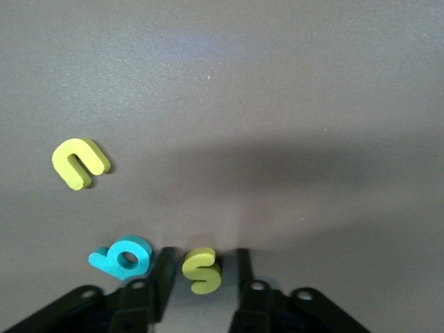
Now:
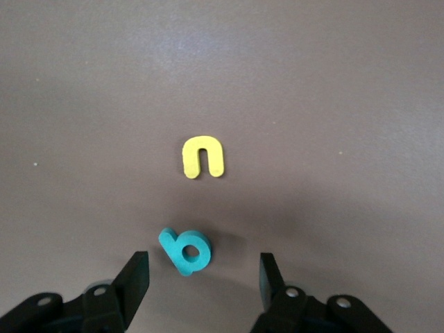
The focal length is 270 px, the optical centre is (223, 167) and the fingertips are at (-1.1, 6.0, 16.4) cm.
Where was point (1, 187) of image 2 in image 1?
out of view
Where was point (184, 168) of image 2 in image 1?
[67, 183]
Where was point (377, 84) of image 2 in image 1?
out of view
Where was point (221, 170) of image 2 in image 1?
[103, 165]
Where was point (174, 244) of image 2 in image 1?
[107, 260]
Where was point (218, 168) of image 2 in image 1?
[98, 165]
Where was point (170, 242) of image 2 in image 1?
[102, 260]
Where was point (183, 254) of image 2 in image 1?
[122, 265]
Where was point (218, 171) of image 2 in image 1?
[99, 168]
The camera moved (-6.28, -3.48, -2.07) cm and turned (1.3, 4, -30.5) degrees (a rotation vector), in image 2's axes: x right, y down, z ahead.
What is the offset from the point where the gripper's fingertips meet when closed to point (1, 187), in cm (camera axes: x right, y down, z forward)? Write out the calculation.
Same point in image 1: out of view, so can't triangulate
Depth ≈ 16.7 cm
Right of the camera ≈ -14.0 cm
Down from the camera ≈ 1.3 cm
Offset = (right, down, depth) - fingertips = (-14.0, 1.3, 16.7) - (-1.1, 6.0, 16.4) = (-12.9, -4.7, 0.3) cm
If I closed now, would that point be between the fingertips? no
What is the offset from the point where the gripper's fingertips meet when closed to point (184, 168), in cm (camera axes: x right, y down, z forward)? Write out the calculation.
Same point in image 1: (67, 183)
Lens distortion: small
Without the rotation = (67, 183) rotated by (-1.3, -4, 30.5) degrees = (55, 100)
Disparity in x = 55 - 184 = -129 px
Pixels from centre = 55 - 223 = -168 px
Depth = (focal length * move right - pixels from centre * move ahead) / disparity = (270 * (-6.28) - (-168) * (-2.07)) / (-129) = (-1695.6 - 347.76) / (-129) = -2043.36 / (-129) = 15.8 cm
Right of the camera = (x - centre x) * depth / focal length = (184 - 223) * 15.8 / 270 = -2.3 cm
Down from the camera = (y - centre y) * depth / focal length = (168 - 167) * 15.8 / 270 = 0.1 cm
Offset = (right, down, depth) - fingertips = (-2.3, 0.1, 15.8) - (-1.1, 6.0, 16.4) = (-1.2, -5.9, -0.6) cm
If I closed now, would that point be between the fingertips? no
